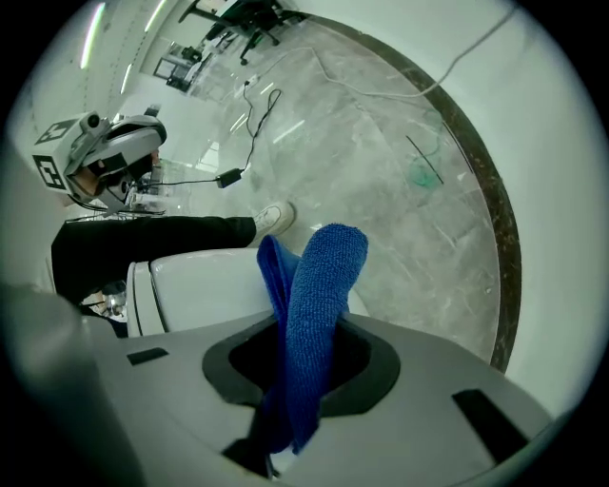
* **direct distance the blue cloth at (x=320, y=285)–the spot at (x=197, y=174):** 1573 mm
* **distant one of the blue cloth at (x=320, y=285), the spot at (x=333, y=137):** the spot at (x=333, y=137)
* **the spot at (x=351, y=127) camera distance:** 387 mm
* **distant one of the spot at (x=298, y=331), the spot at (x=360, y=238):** the spot at (x=360, y=238)
